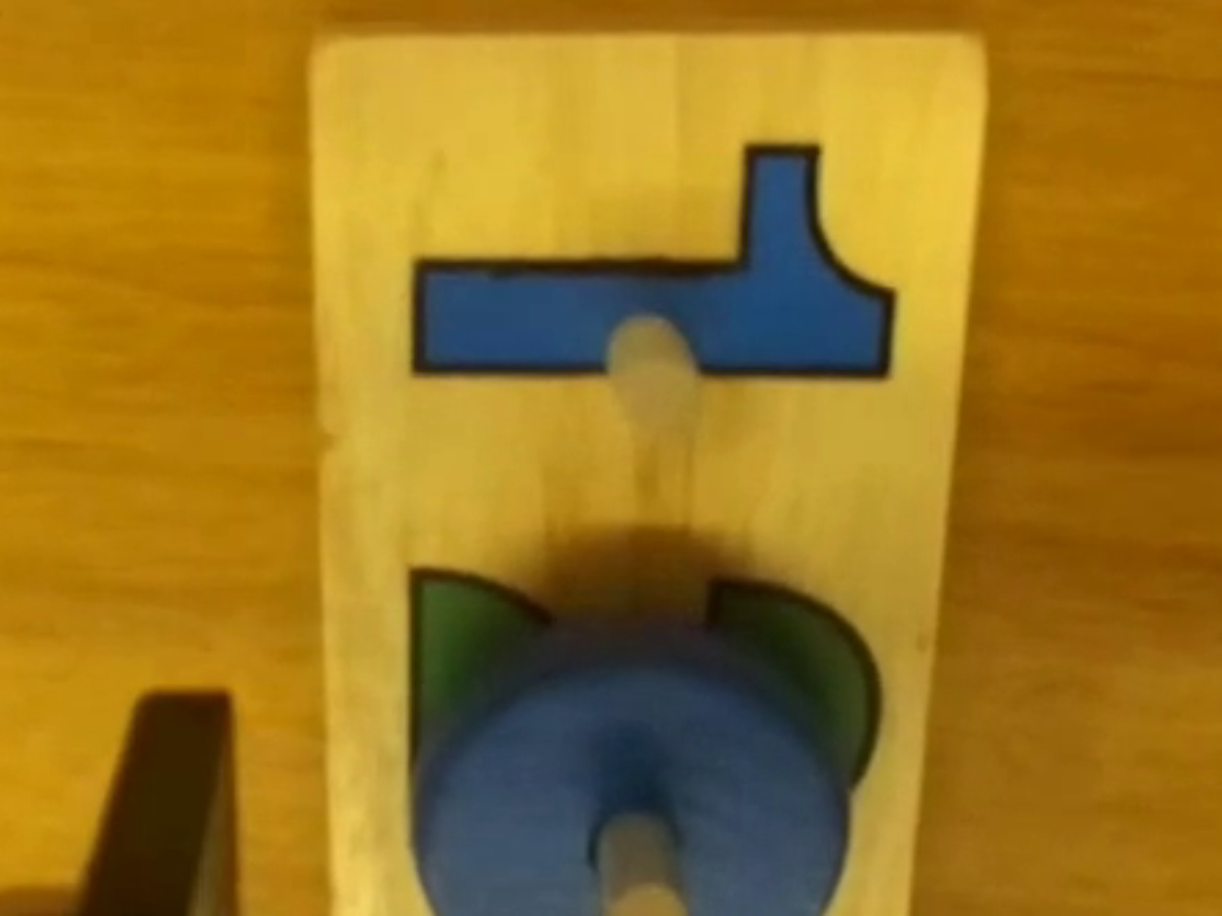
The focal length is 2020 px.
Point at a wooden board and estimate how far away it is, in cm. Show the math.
Position in the image: (384, 492)
Edge pixels: (324, 629), (936, 629)
Span in the image = 936 - 324 = 612 px
Real span ~ 5.5 cm
Depth = focal length * real span / span in the image = 2020 * 5.5 / 612 = 18.2 cm
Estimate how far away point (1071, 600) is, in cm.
18.7
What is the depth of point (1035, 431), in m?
0.18
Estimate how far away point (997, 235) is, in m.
0.17
